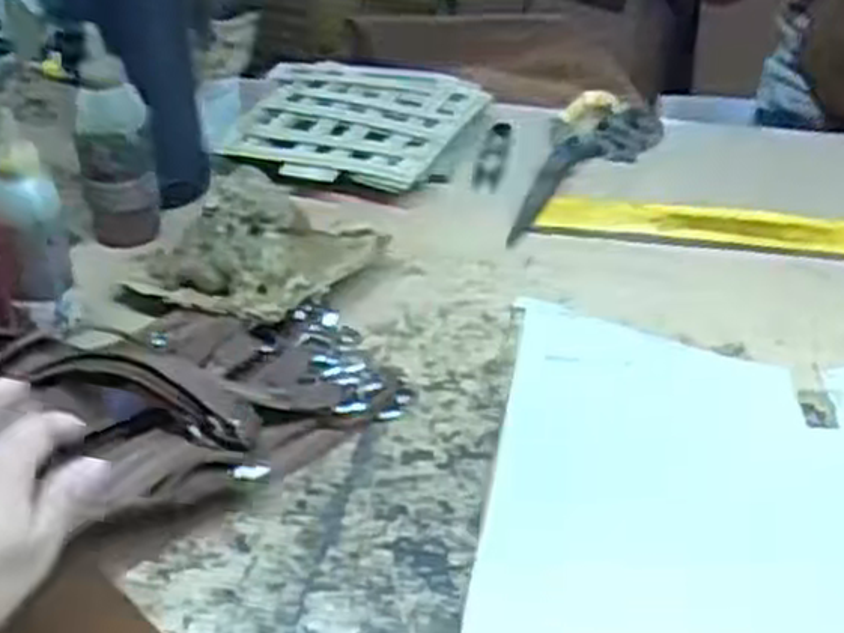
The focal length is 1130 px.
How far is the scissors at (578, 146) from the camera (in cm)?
89.0
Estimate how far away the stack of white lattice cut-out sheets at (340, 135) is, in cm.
92.3
